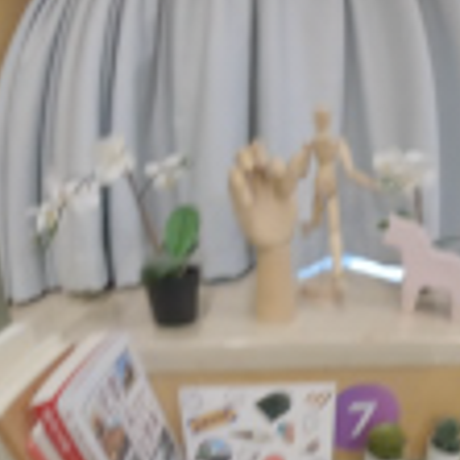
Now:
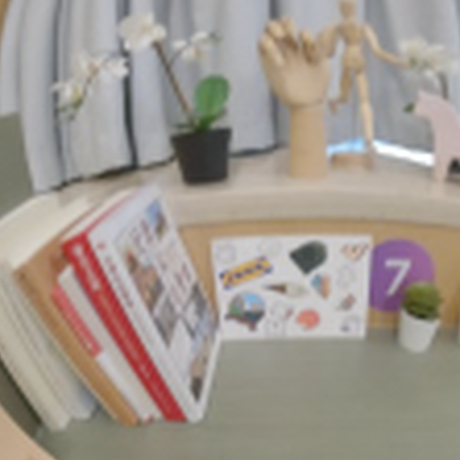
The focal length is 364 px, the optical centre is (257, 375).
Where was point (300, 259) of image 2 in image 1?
[266, 407]
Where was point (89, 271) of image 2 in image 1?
[59, 434]
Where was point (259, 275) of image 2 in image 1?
[225, 423]
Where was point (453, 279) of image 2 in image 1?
[419, 415]
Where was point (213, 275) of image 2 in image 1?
[181, 420]
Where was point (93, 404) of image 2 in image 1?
out of view
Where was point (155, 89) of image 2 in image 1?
[133, 206]
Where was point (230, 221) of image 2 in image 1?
[197, 370]
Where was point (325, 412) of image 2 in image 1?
out of view
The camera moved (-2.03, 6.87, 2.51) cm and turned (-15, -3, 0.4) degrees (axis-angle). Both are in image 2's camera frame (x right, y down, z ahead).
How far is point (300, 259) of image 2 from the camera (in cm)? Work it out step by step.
In image 1: (266, 407)
Lens distortion: too large to triangulate
Estimated depth ≈ 46.3 cm
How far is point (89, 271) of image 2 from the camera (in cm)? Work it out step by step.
In image 1: (59, 434)
Lens distortion: too large to triangulate
Estimated depth ≈ 29.3 cm
